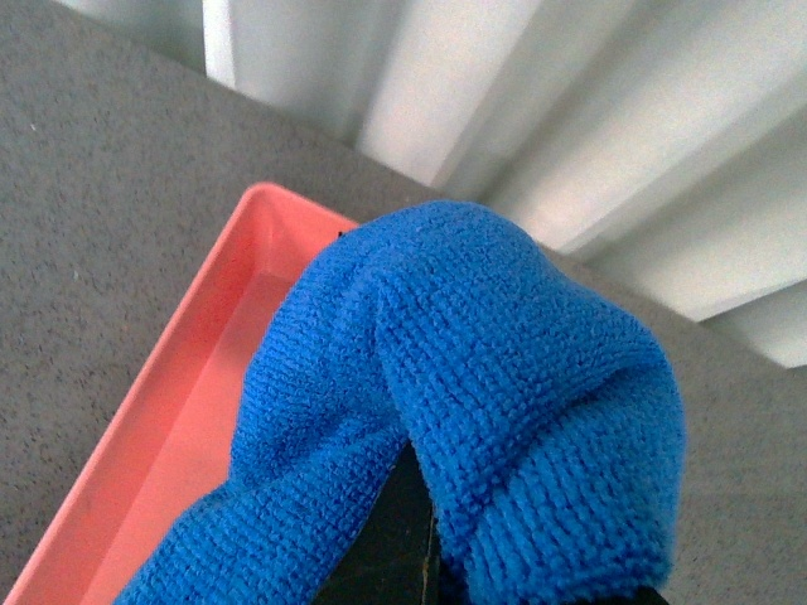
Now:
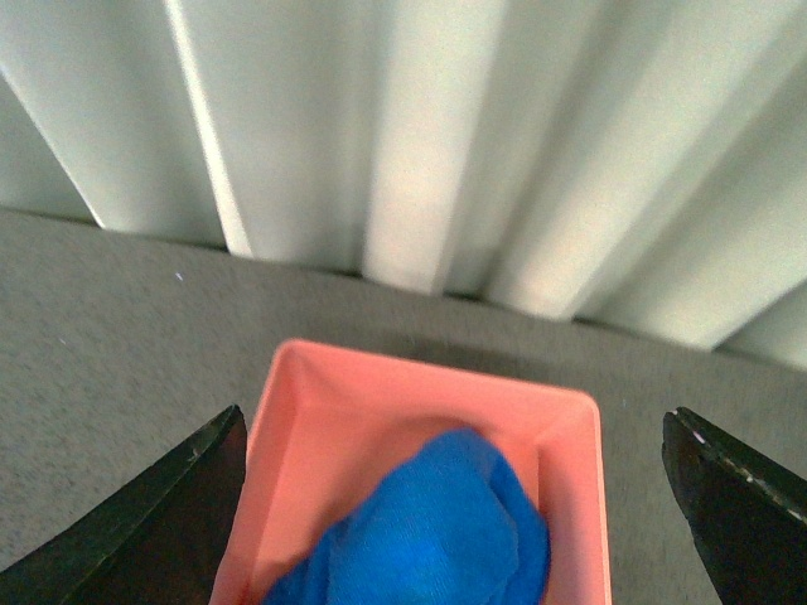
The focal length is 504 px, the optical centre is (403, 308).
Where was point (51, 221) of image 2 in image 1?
out of view
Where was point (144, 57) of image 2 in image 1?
out of view
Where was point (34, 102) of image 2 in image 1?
out of view
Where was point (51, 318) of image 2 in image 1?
out of view
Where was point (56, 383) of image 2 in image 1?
out of view
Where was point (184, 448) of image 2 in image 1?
on the gripper
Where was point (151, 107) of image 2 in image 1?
out of view
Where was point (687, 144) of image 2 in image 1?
out of view
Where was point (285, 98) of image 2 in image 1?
out of view
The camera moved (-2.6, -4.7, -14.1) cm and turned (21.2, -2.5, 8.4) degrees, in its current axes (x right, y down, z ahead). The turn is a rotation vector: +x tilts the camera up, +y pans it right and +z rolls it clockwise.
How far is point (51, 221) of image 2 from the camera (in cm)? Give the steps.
In image 1: out of view, so can't triangulate
Estimated depth ≈ 56.3 cm
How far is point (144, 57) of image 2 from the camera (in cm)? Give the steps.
In image 1: out of view, so can't triangulate
Estimated depth ≈ 38.5 cm
